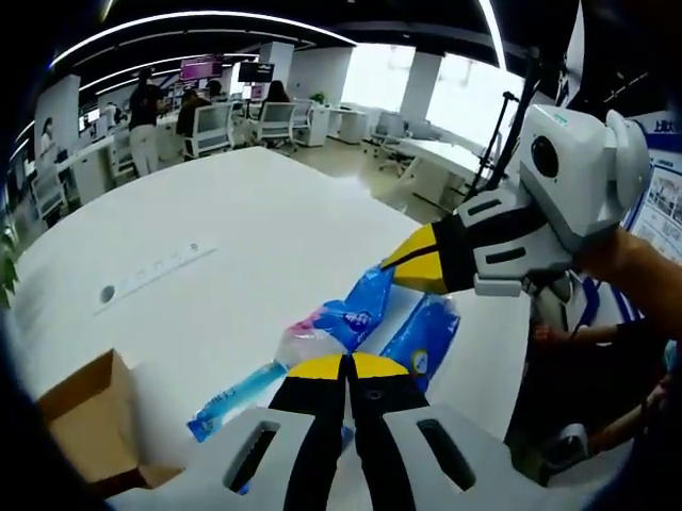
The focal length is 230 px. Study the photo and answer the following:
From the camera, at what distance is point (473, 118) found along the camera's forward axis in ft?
10.766

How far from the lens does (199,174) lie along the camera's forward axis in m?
0.599

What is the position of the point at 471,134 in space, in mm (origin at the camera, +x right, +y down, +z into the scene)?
(2384, -2304, 3463)

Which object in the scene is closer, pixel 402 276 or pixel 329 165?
pixel 402 276

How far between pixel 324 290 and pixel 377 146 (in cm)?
461.0

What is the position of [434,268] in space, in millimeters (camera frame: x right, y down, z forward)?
(54, 10, 135)

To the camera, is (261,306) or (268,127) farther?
(268,127)

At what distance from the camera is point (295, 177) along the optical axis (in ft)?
2.197

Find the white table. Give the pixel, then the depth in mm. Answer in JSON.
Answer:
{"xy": [256, 224], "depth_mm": 445}

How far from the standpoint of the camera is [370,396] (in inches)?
2.59

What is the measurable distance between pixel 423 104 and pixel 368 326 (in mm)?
4984

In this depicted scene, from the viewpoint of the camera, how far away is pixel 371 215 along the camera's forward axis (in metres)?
0.557

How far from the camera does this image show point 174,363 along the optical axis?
0.196m

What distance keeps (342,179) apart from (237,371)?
2.729 meters

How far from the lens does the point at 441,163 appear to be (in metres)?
1.662

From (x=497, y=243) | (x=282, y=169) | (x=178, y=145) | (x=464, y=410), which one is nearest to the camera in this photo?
(x=497, y=243)

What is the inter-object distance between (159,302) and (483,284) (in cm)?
40.0

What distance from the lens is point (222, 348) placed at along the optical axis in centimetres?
23.6

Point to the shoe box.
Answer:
(79, 421)
